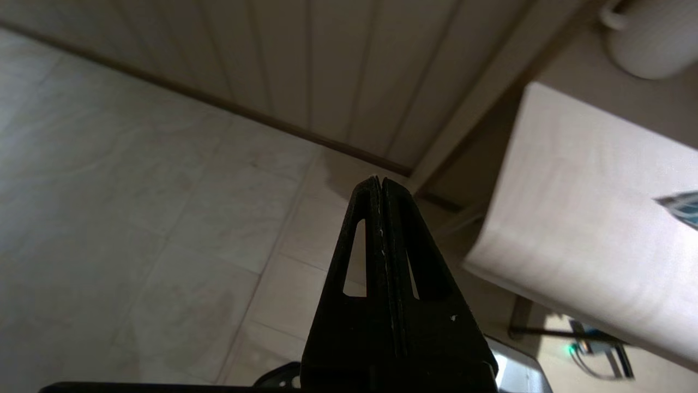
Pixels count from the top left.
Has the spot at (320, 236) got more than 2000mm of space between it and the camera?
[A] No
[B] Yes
A
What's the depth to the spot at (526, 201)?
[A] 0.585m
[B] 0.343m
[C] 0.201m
B
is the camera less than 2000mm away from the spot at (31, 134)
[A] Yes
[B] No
A
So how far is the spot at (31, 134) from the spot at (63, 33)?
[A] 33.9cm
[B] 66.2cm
A
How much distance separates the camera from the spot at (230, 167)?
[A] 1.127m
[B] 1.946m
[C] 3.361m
A
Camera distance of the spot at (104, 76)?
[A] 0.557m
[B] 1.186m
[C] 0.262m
B
